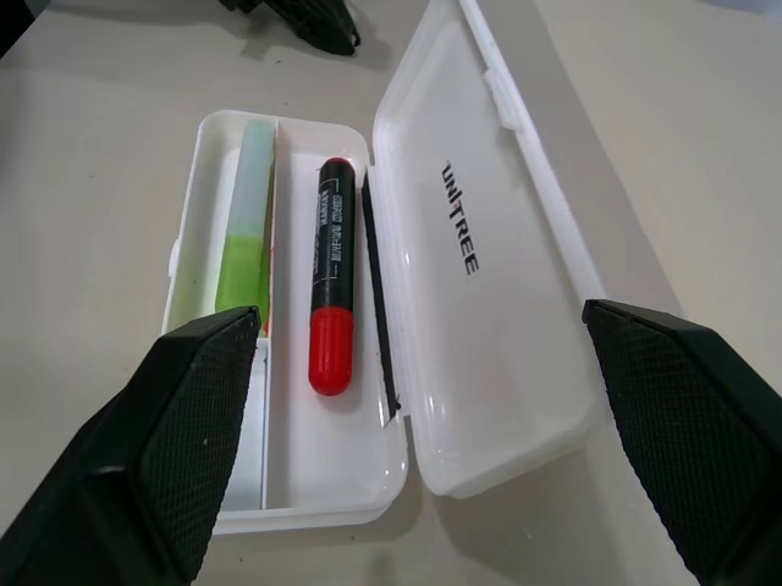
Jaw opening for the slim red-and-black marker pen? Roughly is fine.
About 17 mm
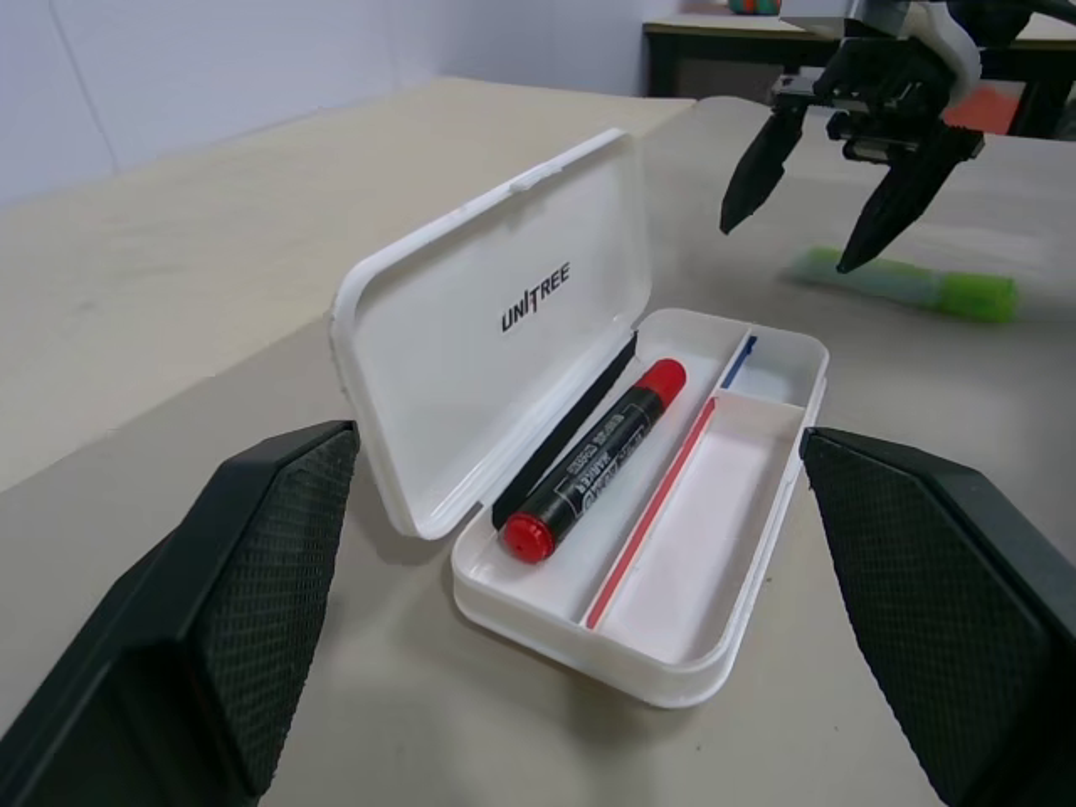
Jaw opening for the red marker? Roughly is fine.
About 16 mm
